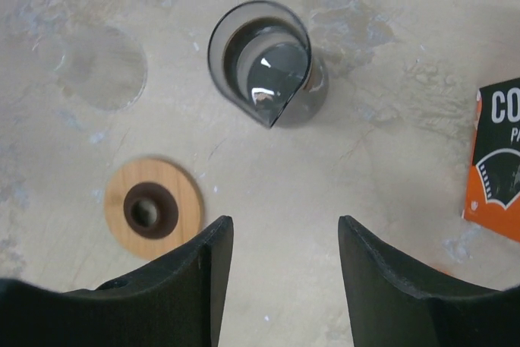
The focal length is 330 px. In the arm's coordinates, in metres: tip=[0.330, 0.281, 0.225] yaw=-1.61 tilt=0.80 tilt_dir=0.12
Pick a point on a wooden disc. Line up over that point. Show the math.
Wooden disc: at (153, 210)
Spot straight below the gripper: (318, 179)
Error right in the image ≈ -0.187 m
Error up in the image ≈ -0.036 m
Image right, in the arm's axes = (cos(yaw), sin(yaw)) = (cos(-1.61), sin(-1.61)) = (-0.039, -0.999)
Image up, in the arm's axes = (-sin(yaw), cos(yaw)) = (0.999, -0.039)
Move = error right × image right + error up × image up = -0.187 × (-0.039, -0.999) + (-0.036) × (0.999, -0.039) = (-0.029, 0.188) m
Goal = tip + move = (0.330, 0.281) + (-0.029, 0.188) = (0.301, 0.469) m
Distance to move = √((-0.029)² + 0.188²) = 0.190 m
Lined up before the move (within 0.02 m)? 0.190 ≥ 0.02, so no
